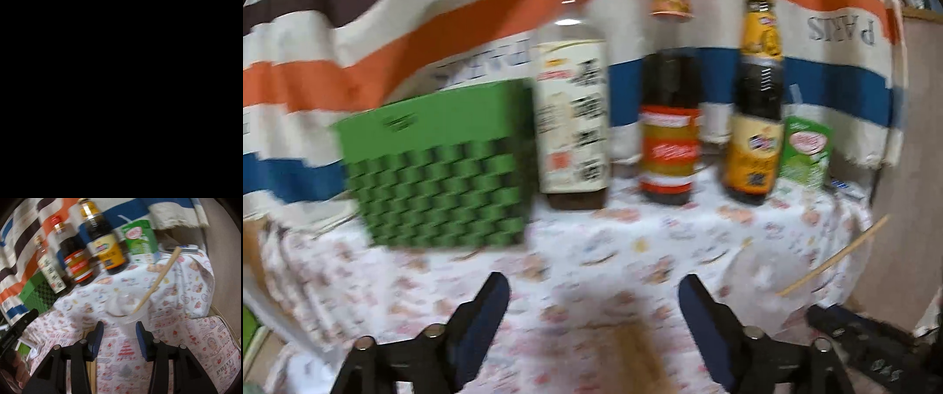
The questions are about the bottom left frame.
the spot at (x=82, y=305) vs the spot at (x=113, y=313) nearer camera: the spot at (x=113, y=313)
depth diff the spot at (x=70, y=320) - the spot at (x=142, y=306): 14 cm
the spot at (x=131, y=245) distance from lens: 20 cm
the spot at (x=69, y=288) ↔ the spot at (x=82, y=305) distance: 8 cm
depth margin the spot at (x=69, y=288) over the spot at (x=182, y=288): 7 cm
